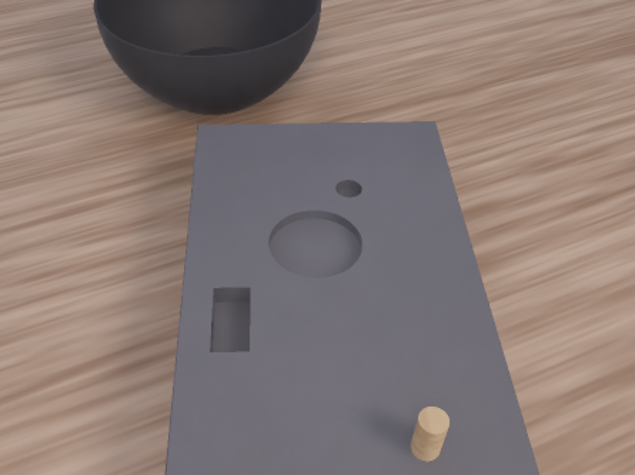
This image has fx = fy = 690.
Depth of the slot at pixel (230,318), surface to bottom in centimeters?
0.8cm

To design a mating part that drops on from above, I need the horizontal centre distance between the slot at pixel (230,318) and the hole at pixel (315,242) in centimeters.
4.5cm

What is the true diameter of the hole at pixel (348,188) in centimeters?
1.0cm

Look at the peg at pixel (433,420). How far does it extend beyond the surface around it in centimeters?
1.5cm

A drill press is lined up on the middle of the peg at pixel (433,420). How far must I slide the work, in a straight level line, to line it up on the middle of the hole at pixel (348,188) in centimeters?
11.1cm

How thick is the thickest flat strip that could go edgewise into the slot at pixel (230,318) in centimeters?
1.3cm

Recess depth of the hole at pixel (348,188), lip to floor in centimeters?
0.5cm

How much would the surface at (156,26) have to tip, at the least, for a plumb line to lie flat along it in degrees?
35°

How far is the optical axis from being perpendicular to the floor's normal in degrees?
45°

